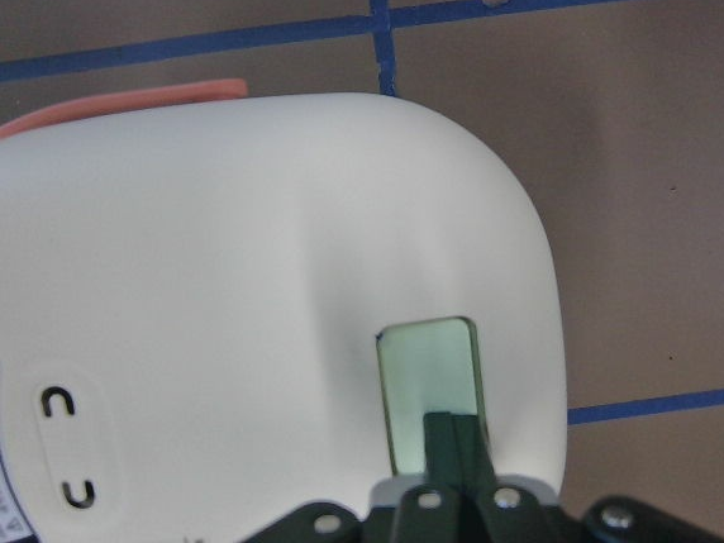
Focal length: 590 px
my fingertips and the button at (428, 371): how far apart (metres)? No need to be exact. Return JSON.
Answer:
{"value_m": 0.03}
